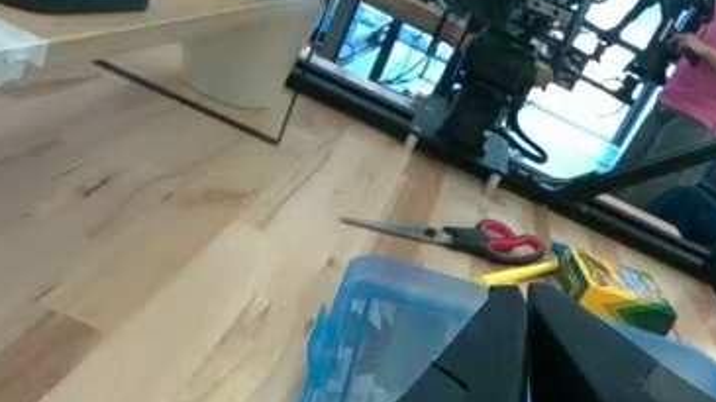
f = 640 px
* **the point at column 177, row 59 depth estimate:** 69.1 cm
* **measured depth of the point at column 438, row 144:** 73.9 cm
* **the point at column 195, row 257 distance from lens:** 41.3 cm
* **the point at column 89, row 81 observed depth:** 57.5 cm
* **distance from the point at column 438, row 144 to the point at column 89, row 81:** 35.8 cm
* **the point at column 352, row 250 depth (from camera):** 49.3 cm
